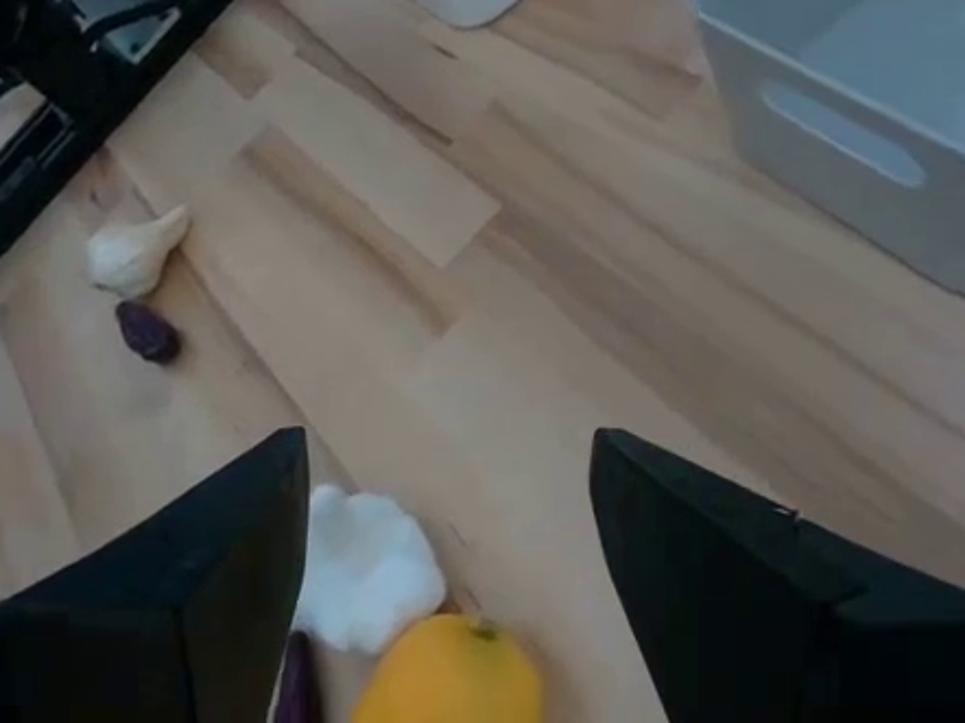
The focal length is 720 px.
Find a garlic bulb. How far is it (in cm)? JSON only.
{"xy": [129, 245], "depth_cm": 40.5}
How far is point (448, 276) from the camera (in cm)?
32.9
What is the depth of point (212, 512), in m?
0.076
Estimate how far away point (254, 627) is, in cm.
7.8
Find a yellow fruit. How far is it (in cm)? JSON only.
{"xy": [455, 671], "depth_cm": 21.6}
